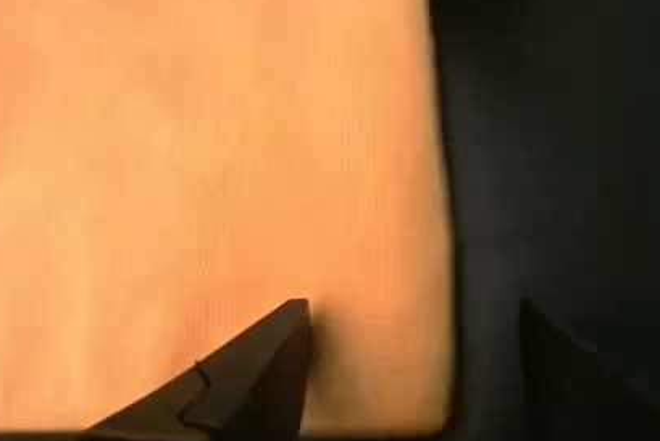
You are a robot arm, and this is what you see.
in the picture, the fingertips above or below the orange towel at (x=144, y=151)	below
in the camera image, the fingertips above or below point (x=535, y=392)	above
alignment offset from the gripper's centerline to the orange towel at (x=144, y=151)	6.8cm to the left, 3.0cm up
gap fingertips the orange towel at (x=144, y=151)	8.3cm
